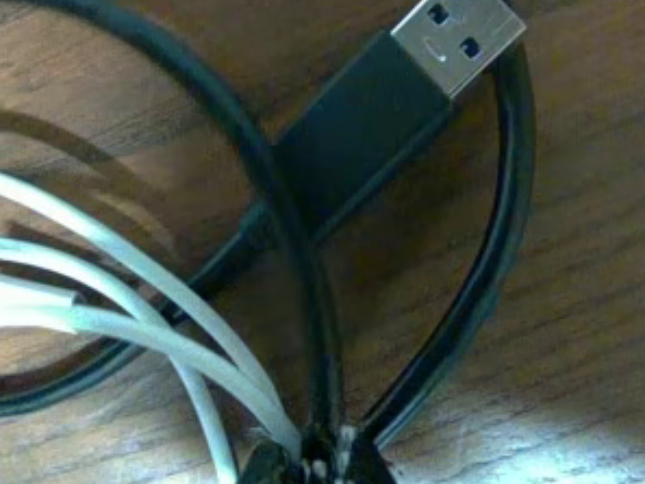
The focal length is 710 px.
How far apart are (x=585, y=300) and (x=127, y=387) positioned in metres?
0.071

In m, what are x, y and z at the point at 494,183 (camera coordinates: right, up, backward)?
(0.024, 0.008, -0.100)

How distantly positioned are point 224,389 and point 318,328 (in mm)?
20

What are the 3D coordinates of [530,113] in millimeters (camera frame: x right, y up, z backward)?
(28, 17, -96)

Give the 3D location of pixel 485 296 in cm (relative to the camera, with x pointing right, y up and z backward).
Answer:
(2.3, -0.8, -9.9)

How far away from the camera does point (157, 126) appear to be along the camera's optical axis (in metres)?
0.107

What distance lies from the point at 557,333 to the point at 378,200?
3.2 cm

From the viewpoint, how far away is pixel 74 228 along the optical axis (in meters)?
0.107

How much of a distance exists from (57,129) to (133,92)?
0.046ft

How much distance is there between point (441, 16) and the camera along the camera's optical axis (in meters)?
0.090

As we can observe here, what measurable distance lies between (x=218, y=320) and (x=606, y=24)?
0.222 feet

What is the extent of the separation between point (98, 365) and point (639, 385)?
81 millimetres

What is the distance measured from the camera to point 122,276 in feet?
0.359

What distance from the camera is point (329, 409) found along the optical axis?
0.101 m

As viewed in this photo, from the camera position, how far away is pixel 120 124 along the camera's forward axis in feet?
0.352

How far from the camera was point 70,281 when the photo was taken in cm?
11.1

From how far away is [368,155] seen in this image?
3.72 inches

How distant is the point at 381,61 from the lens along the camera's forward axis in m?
0.091
